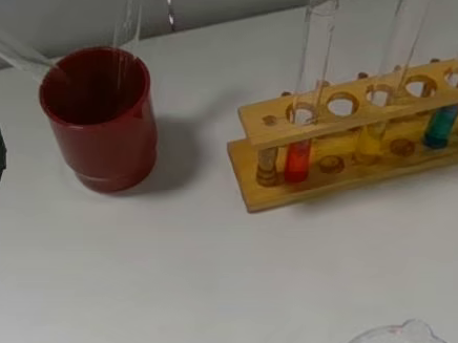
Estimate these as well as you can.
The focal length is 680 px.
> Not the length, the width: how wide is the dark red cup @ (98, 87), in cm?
About 7 cm, judging by the image.
